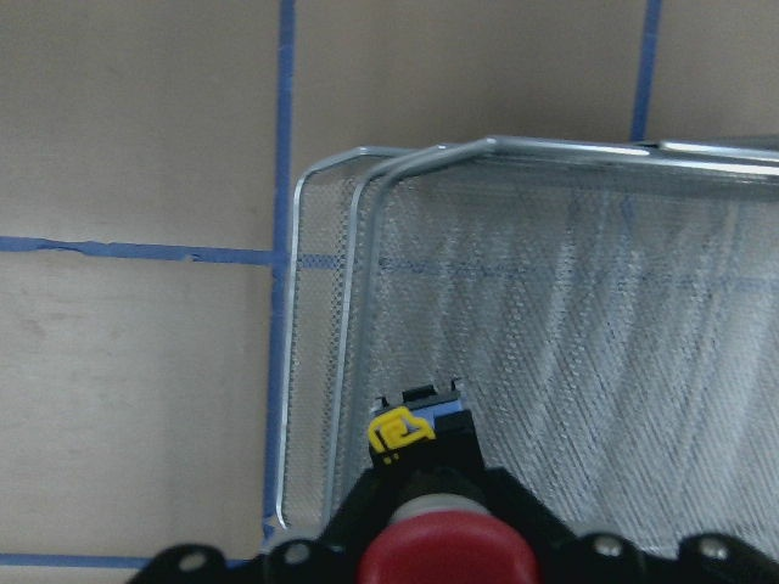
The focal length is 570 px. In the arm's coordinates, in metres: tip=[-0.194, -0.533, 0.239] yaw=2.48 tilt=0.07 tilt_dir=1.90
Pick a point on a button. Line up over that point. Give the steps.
Button: at (444, 551)
Going straight down, the gripper lands at: (433, 495)
Offset right in the image ≈ -0.003 m
Offset up in the image ≈ 0.008 m (measured in the arm's xy plane; from this camera angle, the point appears below the landing spot)
Image right, in the arm's axes = (cos(yaw), sin(yaw)) = (cos(2.48), sin(2.48)) = (-0.789, 0.614)
Image up, in the arm's axes = (-sin(yaw), cos(yaw)) = (-0.614, -0.789)
Move = offset right × image right + offset up × image up = -0.003 × (-0.789, 0.614) + 0.008 × (-0.614, -0.789) = (-0.003, -0.008) m
Goal = tip + move = (-0.194, -0.533) + (-0.003, -0.008) = (-0.197, -0.541) m
Distance to move = √((-0.003)² + (-0.008)²) = 0.009 m
Already lined up (within 0.02 m)? 0.009 < 0.02, so yes
